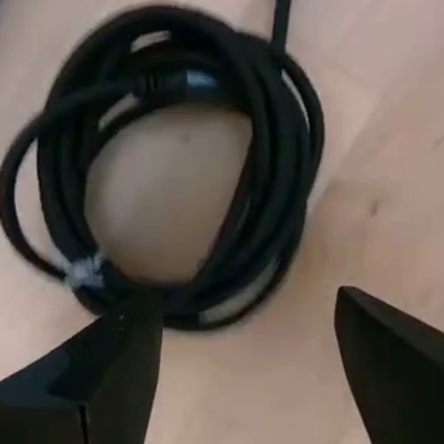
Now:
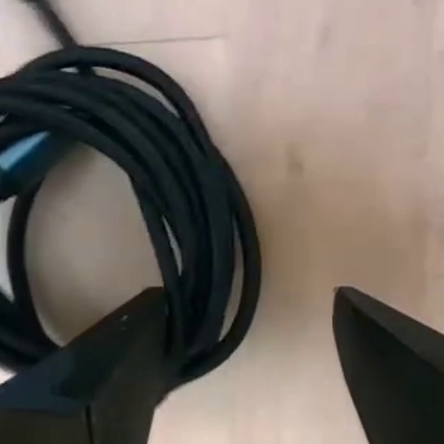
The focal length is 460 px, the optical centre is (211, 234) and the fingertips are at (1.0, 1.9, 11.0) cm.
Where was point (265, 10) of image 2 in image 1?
[415, 98]
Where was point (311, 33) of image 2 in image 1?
[434, 131]
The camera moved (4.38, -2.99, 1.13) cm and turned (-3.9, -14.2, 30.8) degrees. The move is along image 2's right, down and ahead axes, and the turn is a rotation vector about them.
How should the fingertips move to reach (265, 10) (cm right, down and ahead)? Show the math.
In image 1: (415, 98)
Lens distortion: small
Without the rotation = (415, 98) rotated by (3.9, 14.2, -30.8) degrees = (443, -90)
Shift in x = 443 - 265 = 178 px
Pixels from centre = 443 - 211 = 232 px
Depth = (focal length · move right - pixels from centre · move ahead) / shift = (460 · 4.38 - 232 · 1.13) / 178 = (2014.8 - 262.16) / 178 = 1752.64 / 178 = 9.8 cm
Right of the camera = (x - centre x) · depth / focal length = (265 - 211) · 9.8 / 460 = 1.2 cm
Down from the camera = (y - centre y) · depth / focal length = (10 - 234) · 9.8 / 460 = -4.8 cm
Offset = (right, down, depth) - fingertips = (1.2, -4.8, 9.8) - (1.0, 1.9, 11.0) = (0.2, -6.7, -1.2) cm
Between the fingers? no
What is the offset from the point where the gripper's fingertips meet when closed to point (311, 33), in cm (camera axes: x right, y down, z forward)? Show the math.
In image 1: (434, 131)
Lens distortion: small
Without the rotation = (434, 131) rotated by (3.9, 14.2, -30.8) degrees = (484, -72)
Shift in x = 484 - 311 = 173 px
Pixels from centre = 484 - 211 = 273 px
Depth = (focal length · move right - pixels from centre · move ahead) / shift = (460 · 4.38 - 273 · 1.13) / 173 = (2014.8 - 308.49) / 173 = 1706.31 / 173 = 9.9 cm
Right of the camera = (x - centre x) · depth / focal length = (311 - 211) · 9.9 / 460 = 2.2 cm
Down from the camera = (y - centre y) · depth / focal length = (33 - 234) · 9.9 / 460 = -4.3 cm
Offset = (right, down, depth) - fingertips = (2.2, -4.3, 9.9) - (1.0, 1.9, 11.0) = (1.2, -6.2, -1.1) cm
Between the fingers? no
